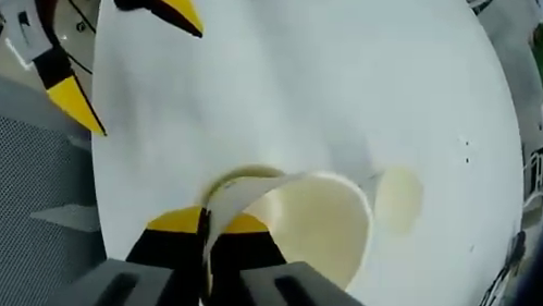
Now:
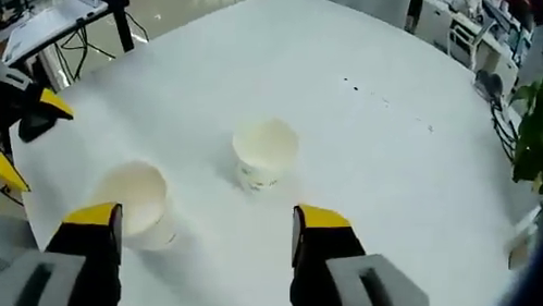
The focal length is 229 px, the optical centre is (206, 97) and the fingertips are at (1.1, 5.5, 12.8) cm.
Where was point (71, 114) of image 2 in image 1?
[199, 30]
